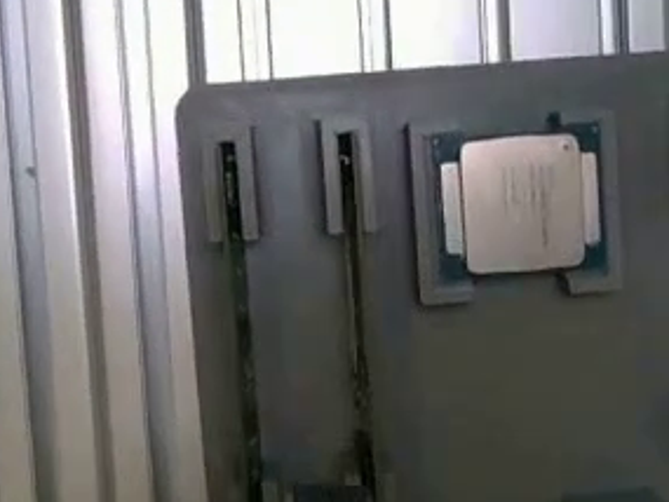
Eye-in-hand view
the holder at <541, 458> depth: 313 millimeters
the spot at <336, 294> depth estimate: 303 millimeters
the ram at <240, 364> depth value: 303 millimeters
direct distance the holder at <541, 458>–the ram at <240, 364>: 104 millimeters
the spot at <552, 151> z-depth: 292 millimeters
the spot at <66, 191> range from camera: 304 millimeters
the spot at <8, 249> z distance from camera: 304 millimeters
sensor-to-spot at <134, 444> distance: 311 millimeters
